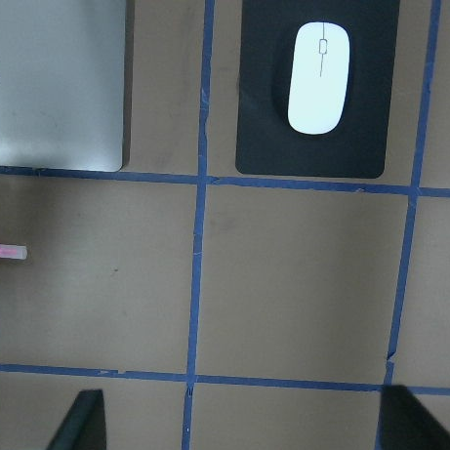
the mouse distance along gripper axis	33 centimetres.
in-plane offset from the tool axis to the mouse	Right: 10 centimetres / up: 19 centimetres.
